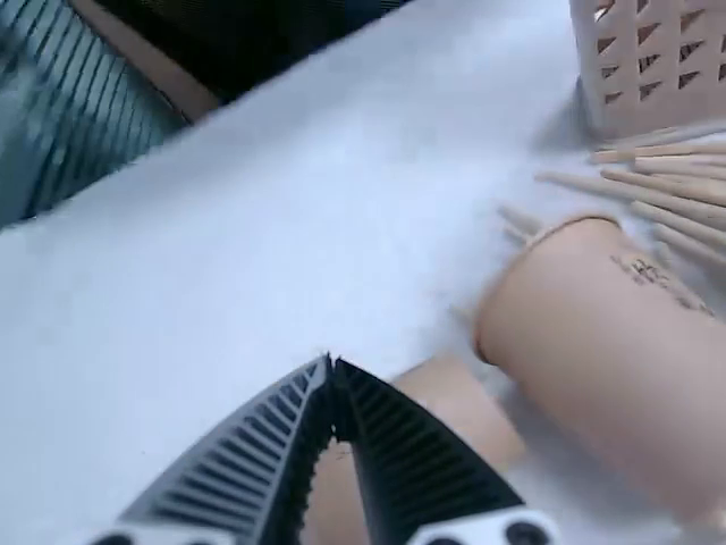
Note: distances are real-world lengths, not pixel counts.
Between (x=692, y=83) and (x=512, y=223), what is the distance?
0.10 meters

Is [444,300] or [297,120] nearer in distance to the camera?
[444,300]

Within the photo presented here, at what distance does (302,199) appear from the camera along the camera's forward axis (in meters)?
0.35

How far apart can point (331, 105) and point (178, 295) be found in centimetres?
18.1

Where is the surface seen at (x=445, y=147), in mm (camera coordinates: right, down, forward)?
(50, -76, 309)

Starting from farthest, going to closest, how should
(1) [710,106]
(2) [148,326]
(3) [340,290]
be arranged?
(2) [148,326], (3) [340,290], (1) [710,106]

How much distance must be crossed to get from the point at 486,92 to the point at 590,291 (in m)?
0.20

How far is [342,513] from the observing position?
0.17 meters

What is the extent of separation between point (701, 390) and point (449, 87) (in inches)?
9.89

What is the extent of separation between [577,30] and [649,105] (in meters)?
0.05

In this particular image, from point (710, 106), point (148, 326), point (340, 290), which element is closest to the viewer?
point (710, 106)

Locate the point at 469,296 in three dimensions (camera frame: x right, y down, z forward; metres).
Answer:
(0.052, 0.011, 0.250)

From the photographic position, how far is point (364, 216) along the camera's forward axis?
313 millimetres

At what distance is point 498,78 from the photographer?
1.037ft

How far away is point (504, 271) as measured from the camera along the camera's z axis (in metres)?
0.17

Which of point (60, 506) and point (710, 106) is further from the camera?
point (60, 506)

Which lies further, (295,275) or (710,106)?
(295,275)

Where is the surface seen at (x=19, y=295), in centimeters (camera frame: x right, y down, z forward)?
(-32.1, 2.1, 48.0)

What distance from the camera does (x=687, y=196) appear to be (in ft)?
0.74

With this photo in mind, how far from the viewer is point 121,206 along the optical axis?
46.9 cm

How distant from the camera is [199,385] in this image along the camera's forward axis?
0.31 metres

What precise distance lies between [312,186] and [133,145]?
65.0 centimetres

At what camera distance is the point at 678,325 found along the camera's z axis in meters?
0.15
